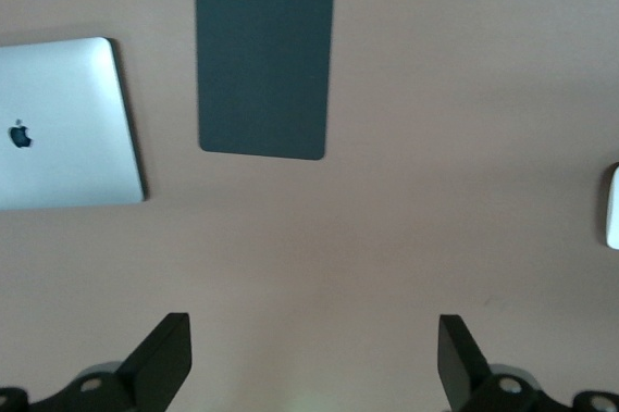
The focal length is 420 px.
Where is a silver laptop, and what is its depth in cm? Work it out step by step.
Position in the image: (60, 139)
Opposite edges: (58, 42), (66, 206)
Size in the image = √((66 - 58)² + (206 - 42)²) = 164 px
Physical size ≈ 21.5 cm
Depth = focal length · physical size / size in the image = 420 · 21.5 / 164 = 55.1 cm
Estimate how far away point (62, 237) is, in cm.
59.4
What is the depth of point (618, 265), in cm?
53.6
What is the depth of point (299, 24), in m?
0.49
